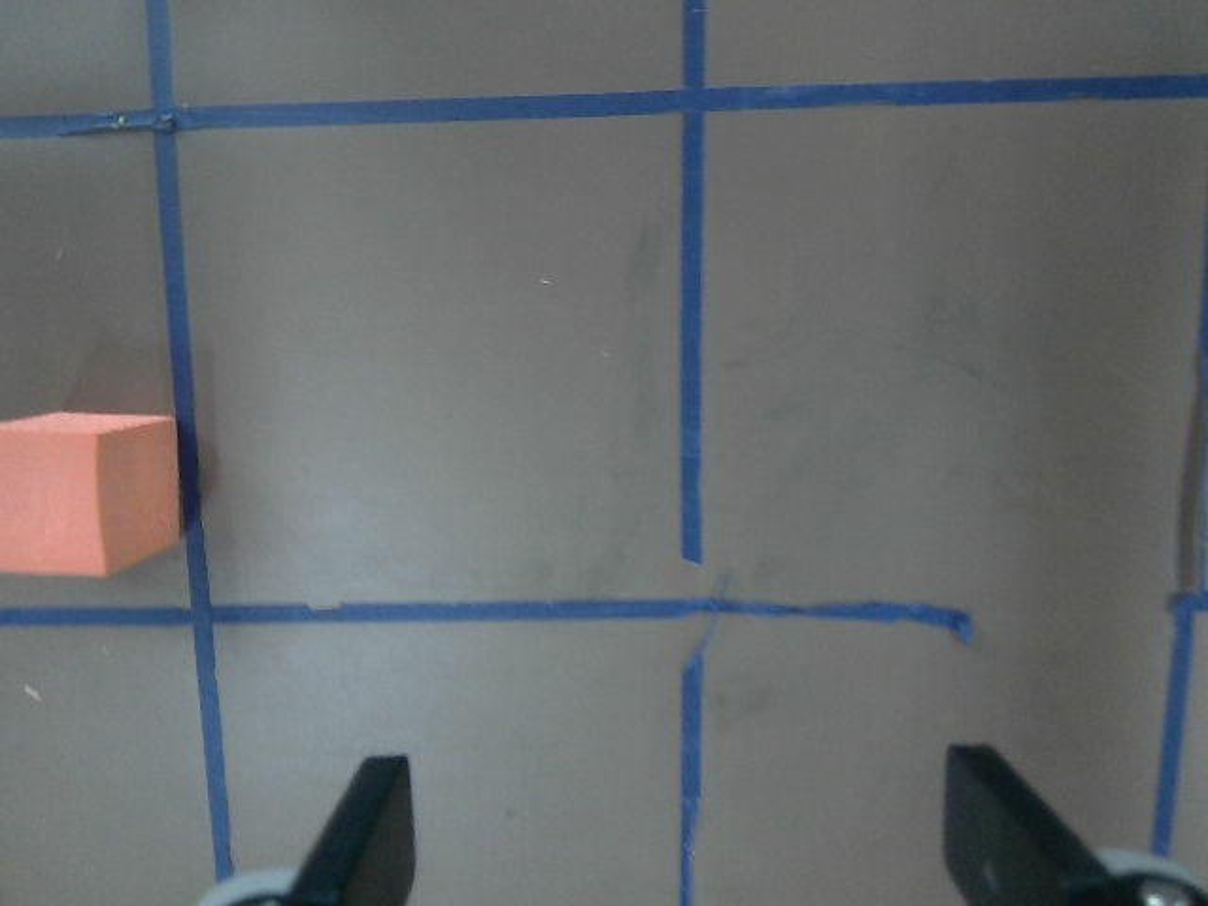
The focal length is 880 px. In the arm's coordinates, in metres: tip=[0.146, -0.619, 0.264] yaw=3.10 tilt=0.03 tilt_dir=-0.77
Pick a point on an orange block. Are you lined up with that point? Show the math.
Orange block: pixel (89, 482)
Where the gripper would land: (651, 530)
Gap right in the image ≈ -0.237 m
Gap up in the image ≈ 0.034 m
Image right, in the arm's axes = (cos(yaw), sin(yaw)) = (cos(3.10), sin(3.10)) = (-0.999, 0.042)
Image up, in the arm's axes = (-sin(yaw), cos(yaw)) = (-0.042, -0.999)
Move = gap right × image right + gap up × image up = -0.237 × (-0.999, 0.042) + 0.034 × (-0.042, -0.999) = (0.235, -0.044) m
New position = tip + move = (0.146, -0.619) + (0.235, -0.044) = (0.381, -0.663) m
Length of the move = √(0.235² + (-0.044)²) = 0.239 m
Lined up (within 0.02 m)? 0.239 ≥ 0.02, so no
